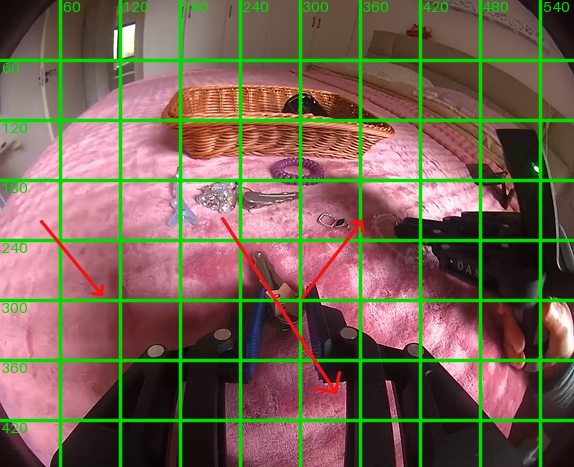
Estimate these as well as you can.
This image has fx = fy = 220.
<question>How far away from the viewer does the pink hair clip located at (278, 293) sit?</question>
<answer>123 mm.</answer>
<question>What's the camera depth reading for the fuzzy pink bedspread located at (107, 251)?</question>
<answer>125 mm.</answer>
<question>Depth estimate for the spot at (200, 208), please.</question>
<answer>173 mm.</answer>
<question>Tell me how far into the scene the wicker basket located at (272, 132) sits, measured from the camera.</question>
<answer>216 mm.</answer>
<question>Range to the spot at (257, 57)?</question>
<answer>1540 mm.</answer>
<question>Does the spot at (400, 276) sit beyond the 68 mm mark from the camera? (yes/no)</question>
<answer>Yes.</answer>
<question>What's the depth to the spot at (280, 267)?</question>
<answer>145 mm.</answer>
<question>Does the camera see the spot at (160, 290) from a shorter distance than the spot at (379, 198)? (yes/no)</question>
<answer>Yes.</answer>
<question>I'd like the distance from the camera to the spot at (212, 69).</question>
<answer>957 mm.</answer>
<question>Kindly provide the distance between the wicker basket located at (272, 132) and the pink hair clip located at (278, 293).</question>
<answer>171 mm.</answer>
